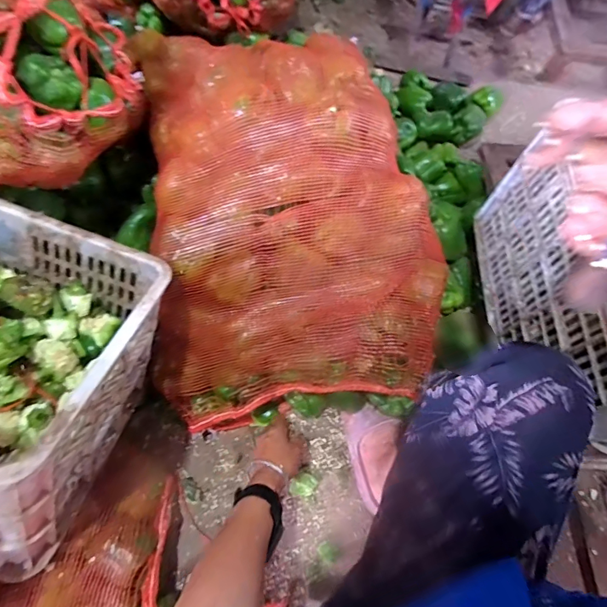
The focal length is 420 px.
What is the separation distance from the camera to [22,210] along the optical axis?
0.572 metres

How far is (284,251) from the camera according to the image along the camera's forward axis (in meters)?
0.678

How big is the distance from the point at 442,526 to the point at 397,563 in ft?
0.173

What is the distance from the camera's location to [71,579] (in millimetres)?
580

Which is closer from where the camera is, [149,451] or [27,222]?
[27,222]

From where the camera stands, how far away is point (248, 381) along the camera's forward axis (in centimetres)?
72.3

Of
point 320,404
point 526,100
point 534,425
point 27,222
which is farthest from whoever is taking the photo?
point 526,100

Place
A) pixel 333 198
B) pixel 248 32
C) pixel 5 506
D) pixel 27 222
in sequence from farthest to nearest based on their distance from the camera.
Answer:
1. pixel 248 32
2. pixel 333 198
3. pixel 27 222
4. pixel 5 506

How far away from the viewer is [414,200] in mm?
694

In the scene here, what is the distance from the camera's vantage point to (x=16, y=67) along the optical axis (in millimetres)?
551

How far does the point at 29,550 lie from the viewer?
518 millimetres

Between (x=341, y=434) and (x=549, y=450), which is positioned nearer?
(x=549, y=450)

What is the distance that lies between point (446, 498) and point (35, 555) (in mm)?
509

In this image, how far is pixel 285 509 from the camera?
2.526ft

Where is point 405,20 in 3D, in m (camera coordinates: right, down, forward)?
(0.315, -0.874, 1.282)

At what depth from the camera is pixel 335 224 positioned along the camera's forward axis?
69.1 centimetres

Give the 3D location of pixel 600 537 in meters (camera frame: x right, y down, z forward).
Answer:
(0.455, 0.358, 0.676)

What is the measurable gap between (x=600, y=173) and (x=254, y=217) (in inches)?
18.17

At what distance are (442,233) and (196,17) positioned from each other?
0.735 m

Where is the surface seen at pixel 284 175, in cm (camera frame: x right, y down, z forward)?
(-3.1, -20.0, 64.7)

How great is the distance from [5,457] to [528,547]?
65.3 centimetres

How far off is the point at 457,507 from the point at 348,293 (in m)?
0.379

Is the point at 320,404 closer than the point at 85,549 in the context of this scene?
No
